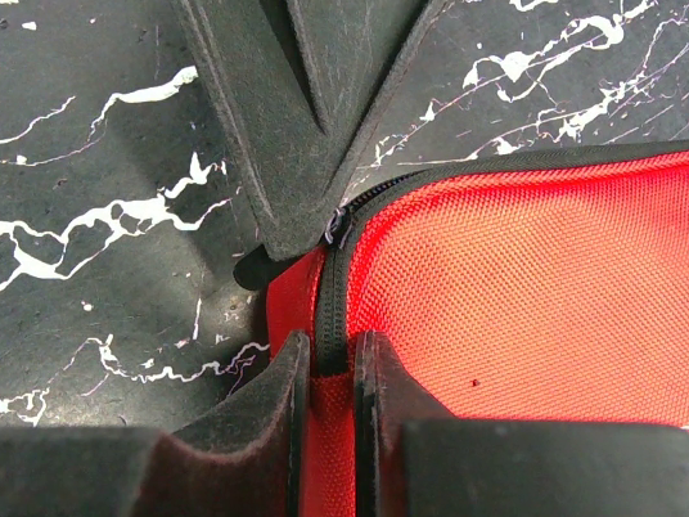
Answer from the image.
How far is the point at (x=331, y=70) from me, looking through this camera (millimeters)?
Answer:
Estimated at 118 mm.
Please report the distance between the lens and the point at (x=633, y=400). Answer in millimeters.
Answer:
About 163 mm.
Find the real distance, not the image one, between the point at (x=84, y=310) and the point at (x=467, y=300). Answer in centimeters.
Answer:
About 14.7 cm, straight-line.
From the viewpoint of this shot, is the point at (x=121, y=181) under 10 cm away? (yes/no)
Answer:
no
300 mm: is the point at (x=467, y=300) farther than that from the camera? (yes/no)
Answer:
no
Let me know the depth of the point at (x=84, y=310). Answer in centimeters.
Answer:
Somewhere near 20.0 cm.
